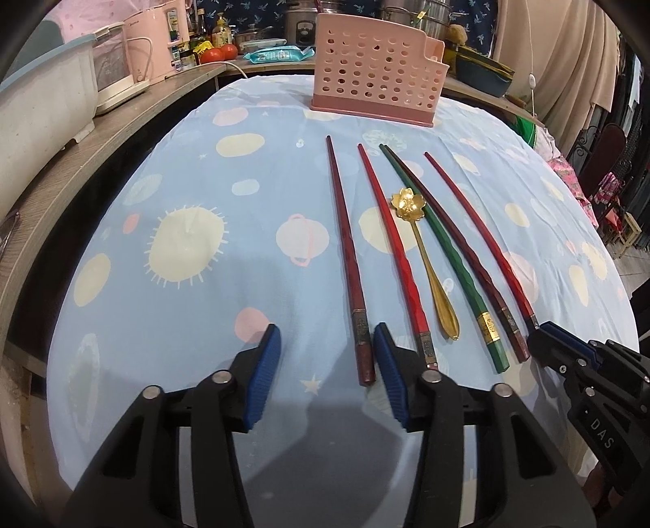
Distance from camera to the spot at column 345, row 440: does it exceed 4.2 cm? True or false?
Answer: true
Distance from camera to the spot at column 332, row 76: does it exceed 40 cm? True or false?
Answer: false
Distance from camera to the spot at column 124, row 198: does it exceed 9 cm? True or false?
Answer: true
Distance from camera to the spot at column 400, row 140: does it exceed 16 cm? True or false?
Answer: true
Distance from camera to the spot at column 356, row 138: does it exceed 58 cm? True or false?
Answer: false
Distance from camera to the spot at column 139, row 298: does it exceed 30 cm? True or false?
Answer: false
